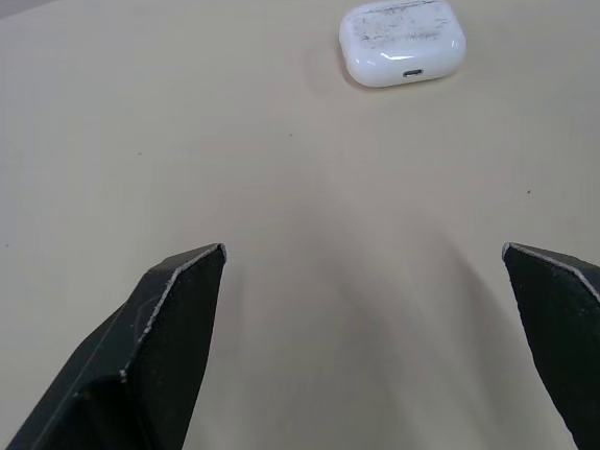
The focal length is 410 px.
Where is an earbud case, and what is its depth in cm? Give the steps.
Location: (402, 40)
Edge pixels: (343, 51), (462, 31)
Apparent size = sqrt((462 - 343)^2 + (51 - 31)^2) = 121 px
True size: about 4.7 cm
Distance from the camera = focal length * true size / apparent size = 410 * 4.7 / 121 = 15.9 cm
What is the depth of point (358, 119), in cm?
15.2
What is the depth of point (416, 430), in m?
0.101
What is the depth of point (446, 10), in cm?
16.3
